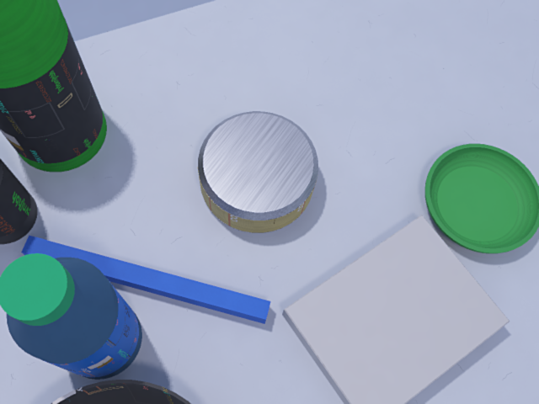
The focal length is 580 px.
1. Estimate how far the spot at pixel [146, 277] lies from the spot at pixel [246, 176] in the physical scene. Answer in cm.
9.6
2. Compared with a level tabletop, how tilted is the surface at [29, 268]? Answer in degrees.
0
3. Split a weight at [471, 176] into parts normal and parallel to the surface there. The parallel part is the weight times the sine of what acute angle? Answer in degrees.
0
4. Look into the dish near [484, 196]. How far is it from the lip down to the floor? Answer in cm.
1.3
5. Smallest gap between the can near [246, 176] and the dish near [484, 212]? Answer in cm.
8.1
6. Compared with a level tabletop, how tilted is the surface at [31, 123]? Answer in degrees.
90
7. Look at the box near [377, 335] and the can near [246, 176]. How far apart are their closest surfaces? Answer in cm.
5.0
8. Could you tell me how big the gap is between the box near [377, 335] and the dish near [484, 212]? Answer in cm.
0.6
